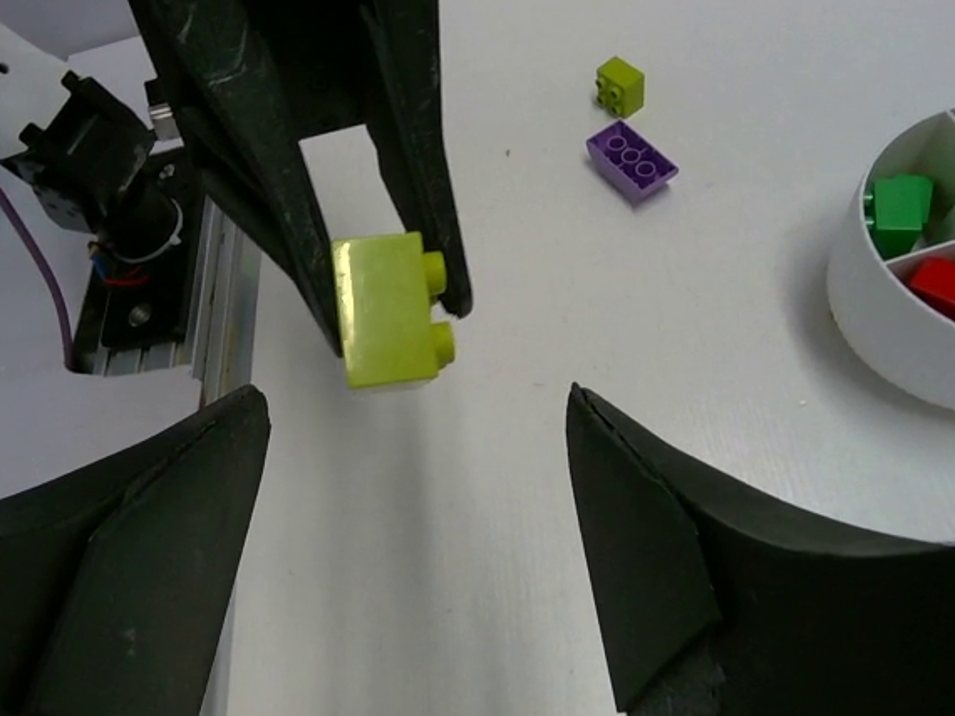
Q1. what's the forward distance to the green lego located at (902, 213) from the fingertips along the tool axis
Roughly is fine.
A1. 17 cm

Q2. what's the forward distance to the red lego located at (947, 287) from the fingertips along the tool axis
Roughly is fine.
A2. 12 cm

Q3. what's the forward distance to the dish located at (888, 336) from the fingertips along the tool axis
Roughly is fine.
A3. 12 cm

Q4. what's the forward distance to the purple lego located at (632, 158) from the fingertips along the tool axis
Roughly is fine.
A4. 31 cm

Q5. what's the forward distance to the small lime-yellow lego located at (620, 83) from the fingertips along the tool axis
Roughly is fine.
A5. 37 cm

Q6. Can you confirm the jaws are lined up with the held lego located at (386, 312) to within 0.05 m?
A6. yes

